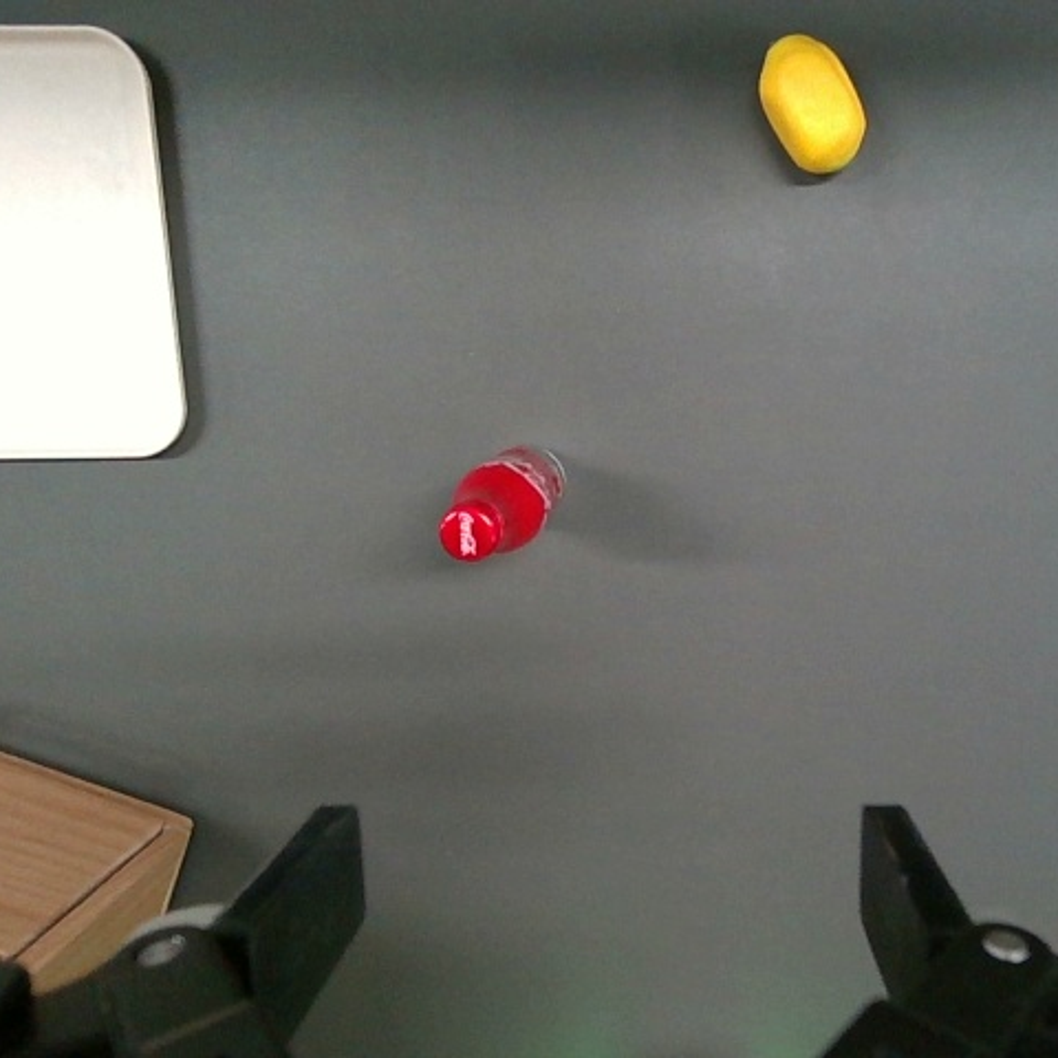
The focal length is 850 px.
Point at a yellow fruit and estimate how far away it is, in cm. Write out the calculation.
Location: (812, 102)
Opposite edges: (780, 41), (843, 167)
Span in the image = √((843 - 780)² + (167 - 41)²) = 141 px
True span ≈ 8.3 cm
Distance from the camera = focal length × true span / span in the image = 850 × 8.3 / 141 = 50.0 cm
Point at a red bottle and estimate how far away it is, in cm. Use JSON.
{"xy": [497, 508], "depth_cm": 42.9}
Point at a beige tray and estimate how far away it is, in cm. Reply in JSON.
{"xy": [51, 243], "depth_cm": 55.5}
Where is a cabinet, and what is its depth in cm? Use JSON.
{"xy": [51, 860], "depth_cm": 53.7}
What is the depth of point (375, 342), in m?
0.57
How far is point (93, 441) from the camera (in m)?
0.58
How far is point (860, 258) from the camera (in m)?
0.56
